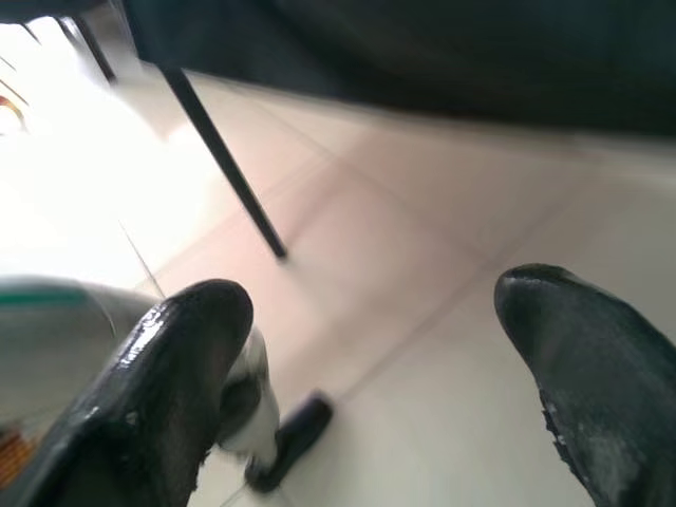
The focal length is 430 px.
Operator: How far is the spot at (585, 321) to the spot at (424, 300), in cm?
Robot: 79.5 cm
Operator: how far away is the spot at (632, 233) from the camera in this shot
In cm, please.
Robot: 84.7 cm
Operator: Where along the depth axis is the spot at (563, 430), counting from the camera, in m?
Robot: 0.079 m
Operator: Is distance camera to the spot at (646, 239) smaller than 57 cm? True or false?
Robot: false
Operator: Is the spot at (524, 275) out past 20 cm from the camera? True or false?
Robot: false
